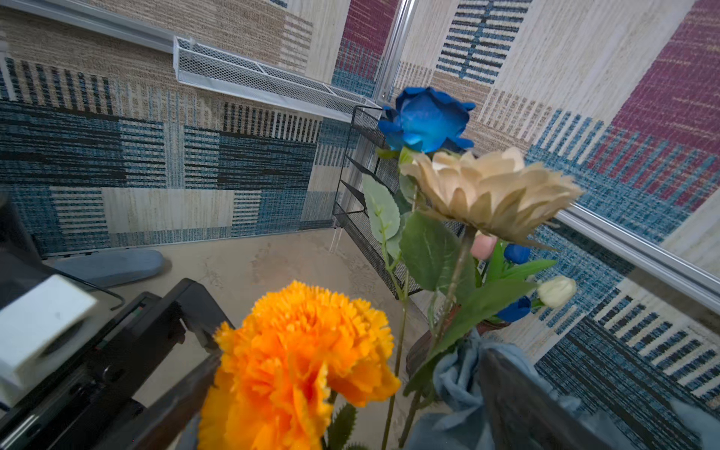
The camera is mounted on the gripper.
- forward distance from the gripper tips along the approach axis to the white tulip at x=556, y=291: 20 cm
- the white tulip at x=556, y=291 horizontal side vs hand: right
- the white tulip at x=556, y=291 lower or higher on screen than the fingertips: higher
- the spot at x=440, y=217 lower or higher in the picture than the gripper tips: higher
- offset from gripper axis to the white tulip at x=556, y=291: right 27 cm, then down 14 cm
